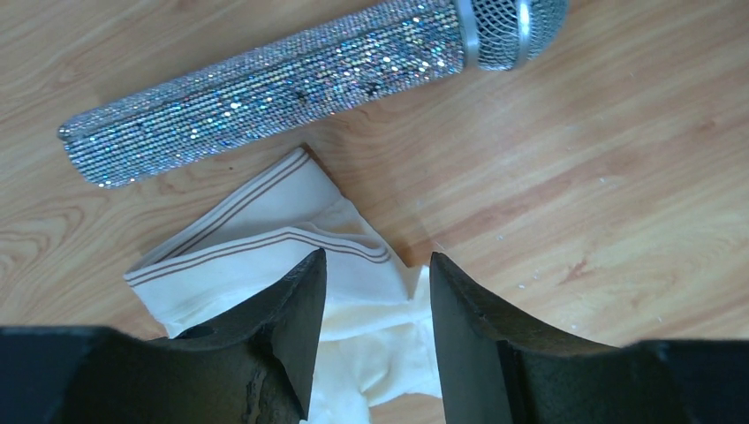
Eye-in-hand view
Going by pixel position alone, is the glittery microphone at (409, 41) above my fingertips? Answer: yes
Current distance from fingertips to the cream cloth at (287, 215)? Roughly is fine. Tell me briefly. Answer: roughly 9 cm
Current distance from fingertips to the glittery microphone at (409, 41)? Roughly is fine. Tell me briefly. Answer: roughly 9 cm
